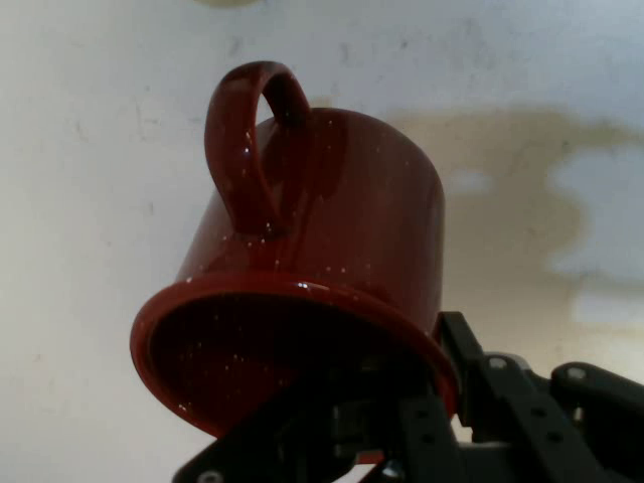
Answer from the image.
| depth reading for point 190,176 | 36.2 centimetres |
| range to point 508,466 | 10.4 centimetres |
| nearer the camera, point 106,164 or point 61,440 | point 106,164 |
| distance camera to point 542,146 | 29.6 centimetres |
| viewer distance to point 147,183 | 37.3 centimetres |
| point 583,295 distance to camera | 31.1 centimetres |
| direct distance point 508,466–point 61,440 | 44.5 centimetres |
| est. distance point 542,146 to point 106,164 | 25.4 centimetres |
